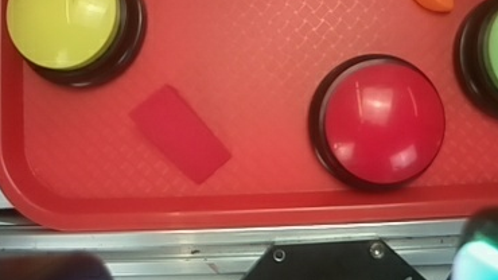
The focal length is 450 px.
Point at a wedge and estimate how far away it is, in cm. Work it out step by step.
Position in the image: (181, 131)
Edges: (146, 98), (213, 174)
Span in the image = √((213 - 146)² + (174 - 98)²) = 101 px
Actual span ≈ 6.3 cm
Depth = focal length × actual span / span in the image = 450 × 6.3 / 101 = 28.1 cm
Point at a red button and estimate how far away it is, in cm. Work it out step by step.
Position in the image: (378, 120)
Edges: (308, 123), (444, 123)
Span in the image = 444 - 308 = 136 px
Actual span ≈ 8.3 cm
Depth = focal length × actual span / span in the image = 450 × 8.3 / 136 = 27.5 cm
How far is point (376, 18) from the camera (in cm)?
29.6
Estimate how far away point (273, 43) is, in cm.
29.4
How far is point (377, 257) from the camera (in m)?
0.264
